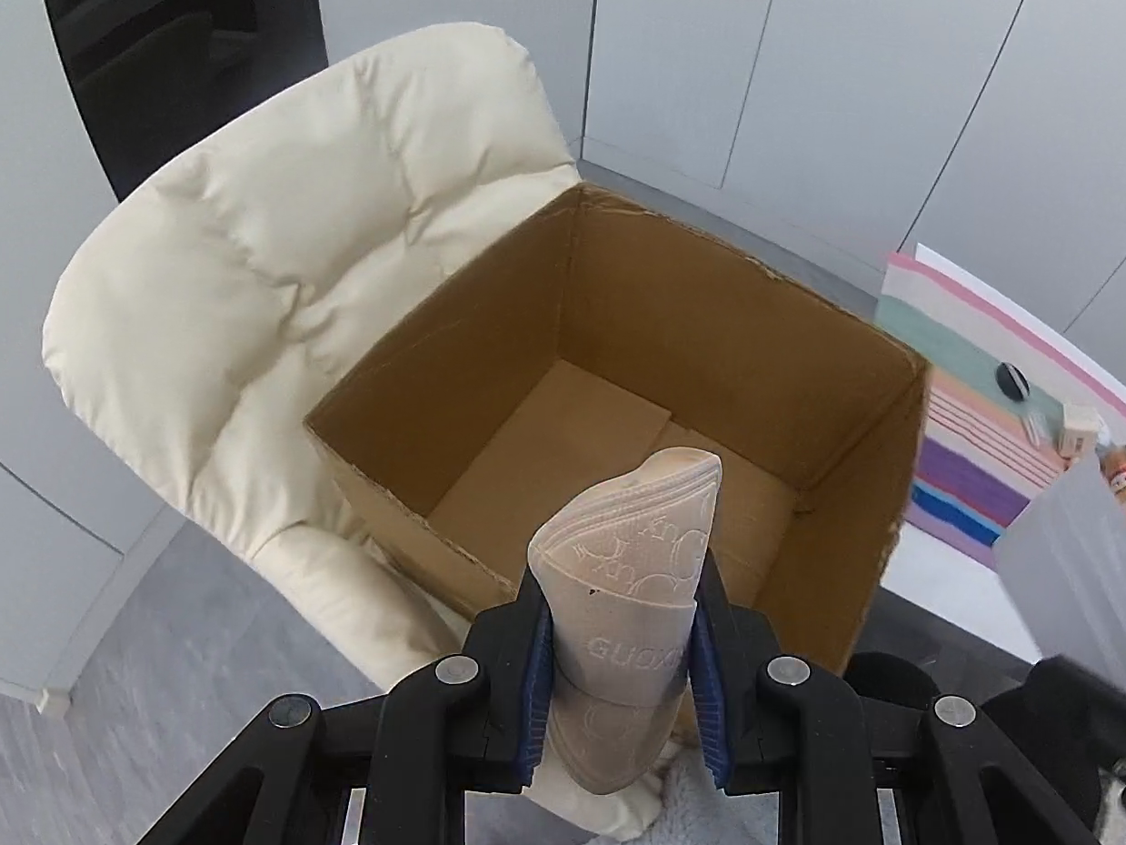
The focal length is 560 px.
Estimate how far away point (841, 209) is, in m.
1.18
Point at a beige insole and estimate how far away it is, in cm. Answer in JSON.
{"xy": [632, 583], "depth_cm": 8.7}
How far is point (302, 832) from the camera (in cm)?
4.7
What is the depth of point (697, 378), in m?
0.48
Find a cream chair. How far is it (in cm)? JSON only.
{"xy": [274, 263], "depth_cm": 35.7}
